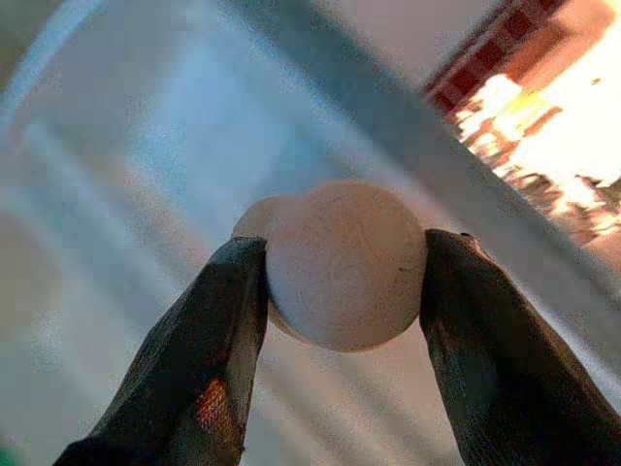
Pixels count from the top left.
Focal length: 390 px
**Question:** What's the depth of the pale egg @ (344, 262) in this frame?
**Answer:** ~8.4 cm

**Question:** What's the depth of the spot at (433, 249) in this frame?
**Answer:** ~8.5 cm

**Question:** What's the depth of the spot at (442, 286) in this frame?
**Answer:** ~7.8 cm

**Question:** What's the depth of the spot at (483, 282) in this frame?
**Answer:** ~7.2 cm

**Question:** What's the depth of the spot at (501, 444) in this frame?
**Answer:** ~6.2 cm

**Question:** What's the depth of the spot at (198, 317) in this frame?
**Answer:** ~6.7 cm

